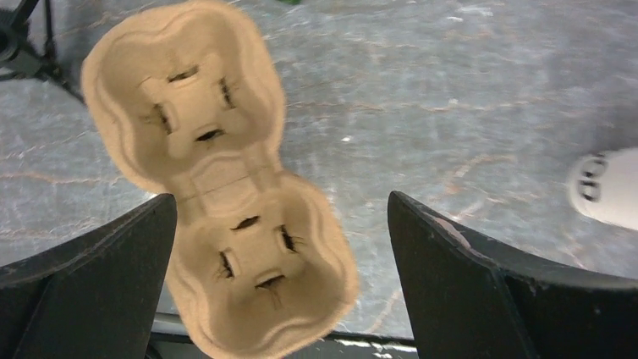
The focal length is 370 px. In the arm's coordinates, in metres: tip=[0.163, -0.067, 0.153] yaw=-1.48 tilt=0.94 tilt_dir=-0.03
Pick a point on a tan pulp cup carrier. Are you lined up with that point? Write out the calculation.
Tan pulp cup carrier: pixel (217, 173)
Going straight down, the gripper lands at: (261, 193)
Error right in the image ≈ -0.026 m
Error up in the image ≈ 0.012 m
Image right, in the arm's axes = (cos(yaw), sin(yaw)) = (cos(-1.48), sin(-1.48)) = (0.091, -0.996)
Image up, in the arm's axes = (-sin(yaw), cos(yaw)) = (0.996, 0.091)
Move = error right × image right + error up × image up = -0.026 × (0.091, -0.996) + 0.012 × (0.996, 0.091) = (0.010, 0.027) m
New position = tip + move = (0.163, -0.067) + (0.010, 0.027) = (0.173, -0.040) m
Distance to move = √(0.010² + 0.027²) = 0.029 m
Lined up (within 0.02 m)? 0.029 ≥ 0.02, so no
